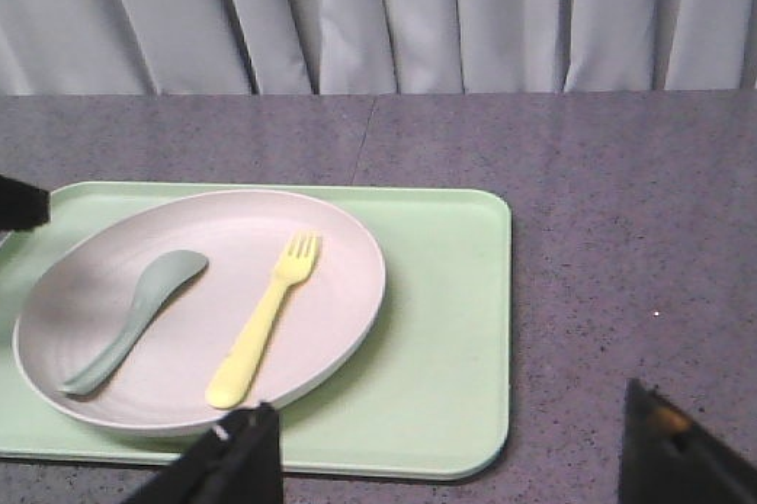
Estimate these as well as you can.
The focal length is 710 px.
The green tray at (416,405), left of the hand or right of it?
Pretty sure it's left.
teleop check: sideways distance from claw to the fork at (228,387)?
About 12.5 cm to the left, I think.
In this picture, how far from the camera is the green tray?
Roughly 41.0 cm.
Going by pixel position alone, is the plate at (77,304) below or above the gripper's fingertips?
In the camera image, the plate at (77,304) is above the gripper's fingertips.
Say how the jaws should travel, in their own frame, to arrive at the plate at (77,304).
Using the gripper's own axes, the move from the fingertips to the plate at (77,304) is 23.8 cm to the left, 12.3 cm down and 33.2 cm forward.
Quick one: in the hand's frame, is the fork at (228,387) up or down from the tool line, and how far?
The gripper's vertical error to the fork at (228,387), expressed in its own frame, is 14.9 cm down.
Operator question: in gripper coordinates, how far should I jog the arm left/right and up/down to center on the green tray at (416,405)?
To line the gripper up with the green tray at (416,405) in its own frame, it should move 1.4 cm to the left and 15.3 cm down.
